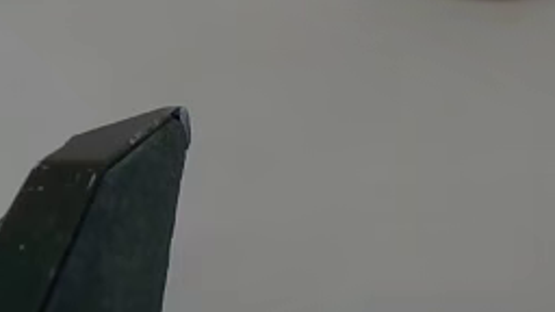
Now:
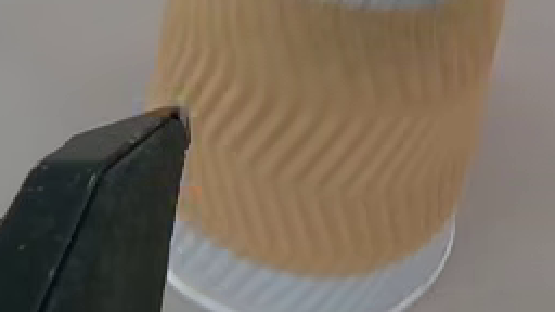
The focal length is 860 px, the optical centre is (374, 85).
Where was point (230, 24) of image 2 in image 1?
out of view
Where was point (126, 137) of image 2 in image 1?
on the gripper
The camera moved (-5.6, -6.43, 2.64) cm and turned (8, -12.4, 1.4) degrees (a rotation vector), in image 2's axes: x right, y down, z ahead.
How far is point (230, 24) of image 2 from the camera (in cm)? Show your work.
Same point in image 1: out of view, so can't triangulate
Depth by eye ≈ 13.0 cm
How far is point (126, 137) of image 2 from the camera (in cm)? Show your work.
Same point in image 1: it moves with the camera, so can't triangulate
Depth by eye ≈ 8.8 cm
